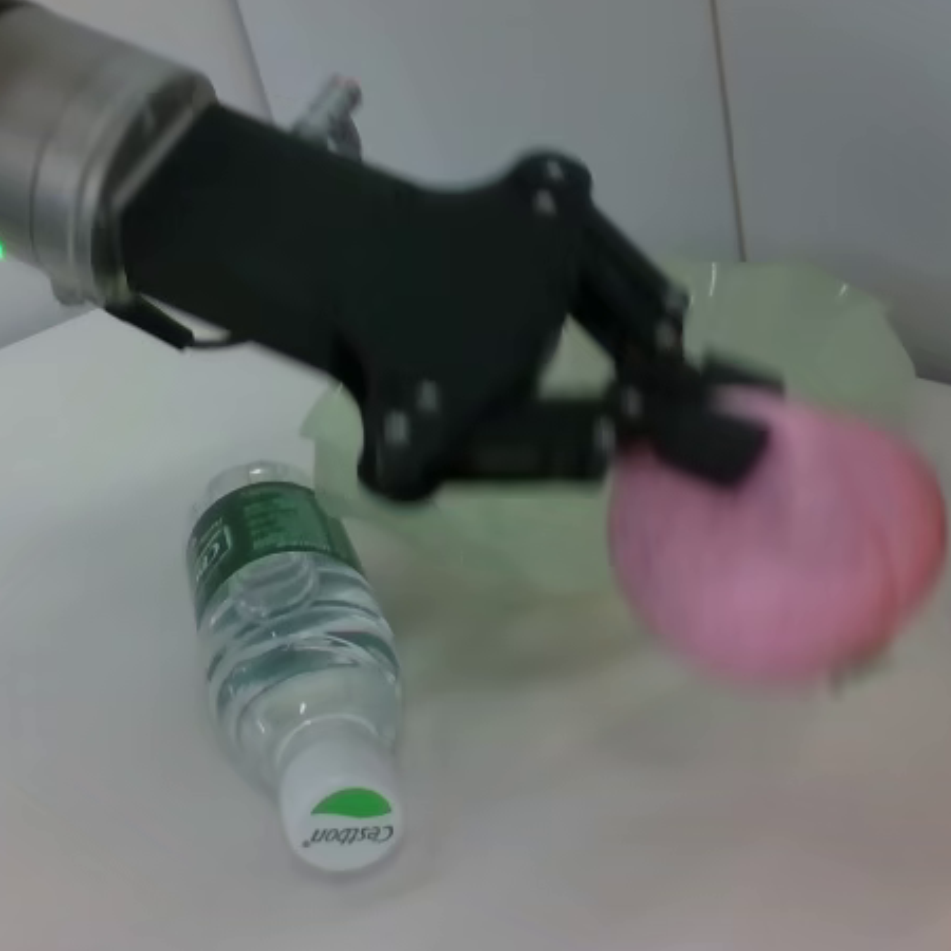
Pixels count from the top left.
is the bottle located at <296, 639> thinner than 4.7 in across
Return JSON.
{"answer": true}
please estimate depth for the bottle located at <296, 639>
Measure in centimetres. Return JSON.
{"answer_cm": 37.5}
